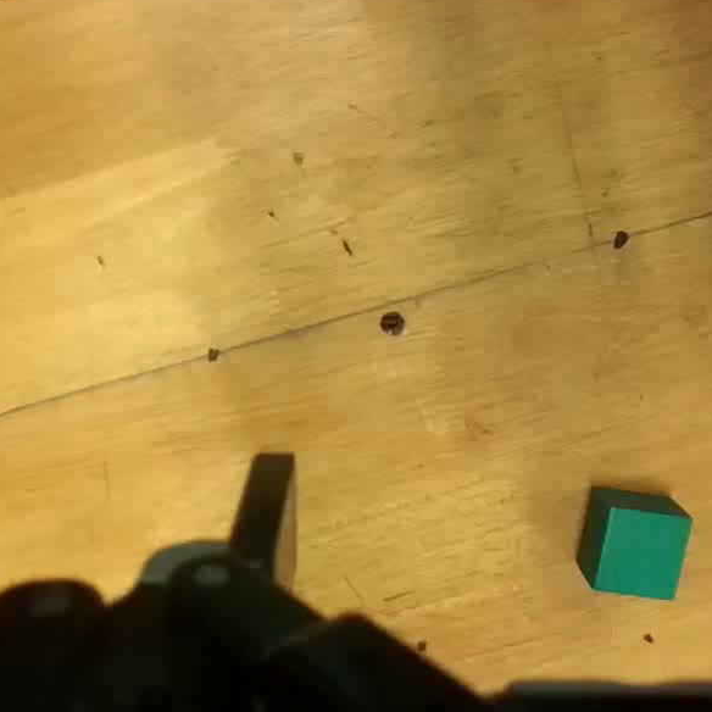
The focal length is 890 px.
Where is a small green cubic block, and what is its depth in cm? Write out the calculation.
Pixel: (635, 538)
Endpoints: (581, 536), (685, 550)
Size in the image = sqrt((685 - 581)**2 + (550 - 536)**2) = 105 px
Actual size ~ 3.8 cm
Distance = focal length * actual size / size in the image = 890 * 3.8 / 105 = 32.2 cm
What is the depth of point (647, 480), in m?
0.354
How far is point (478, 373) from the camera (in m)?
0.344
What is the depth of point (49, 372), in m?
0.342
